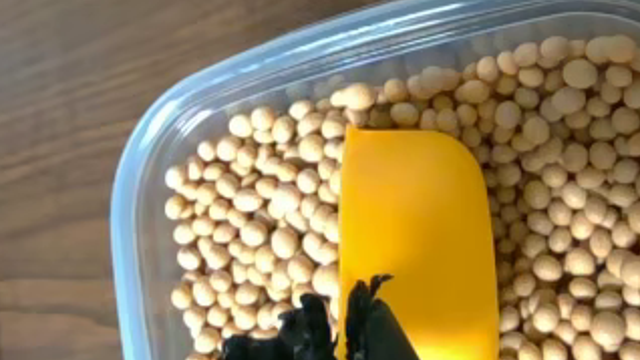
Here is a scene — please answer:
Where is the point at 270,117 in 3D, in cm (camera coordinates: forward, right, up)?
(17.8, -1.3, 1.7)

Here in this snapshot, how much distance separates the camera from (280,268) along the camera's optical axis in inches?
6.92

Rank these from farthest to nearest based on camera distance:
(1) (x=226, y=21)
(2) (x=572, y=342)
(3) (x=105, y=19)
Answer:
(3) (x=105, y=19)
(1) (x=226, y=21)
(2) (x=572, y=342)

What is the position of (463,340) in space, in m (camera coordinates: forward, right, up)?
(0.127, 0.027, -0.030)

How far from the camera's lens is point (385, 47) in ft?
0.52

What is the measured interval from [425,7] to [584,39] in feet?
0.12

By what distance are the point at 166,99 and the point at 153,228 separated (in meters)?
0.04

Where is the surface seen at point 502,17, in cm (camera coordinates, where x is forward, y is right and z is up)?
(14.6, 4.1, 3.7)

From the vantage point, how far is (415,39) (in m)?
0.15

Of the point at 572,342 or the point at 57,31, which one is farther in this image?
the point at 57,31

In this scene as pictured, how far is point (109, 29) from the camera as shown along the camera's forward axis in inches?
10.96

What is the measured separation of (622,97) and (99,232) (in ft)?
0.69

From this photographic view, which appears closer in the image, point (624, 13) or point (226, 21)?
point (624, 13)

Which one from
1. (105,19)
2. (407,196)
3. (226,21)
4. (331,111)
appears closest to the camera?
(407,196)

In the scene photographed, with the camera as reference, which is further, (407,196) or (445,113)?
(445,113)

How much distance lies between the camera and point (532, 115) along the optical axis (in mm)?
157

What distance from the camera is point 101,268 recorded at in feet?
0.91

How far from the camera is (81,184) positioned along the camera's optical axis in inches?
11.16

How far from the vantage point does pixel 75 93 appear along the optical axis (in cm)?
28.6

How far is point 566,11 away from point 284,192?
3.29 inches

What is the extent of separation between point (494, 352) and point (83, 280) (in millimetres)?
201

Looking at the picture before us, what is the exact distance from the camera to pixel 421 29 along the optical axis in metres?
0.15
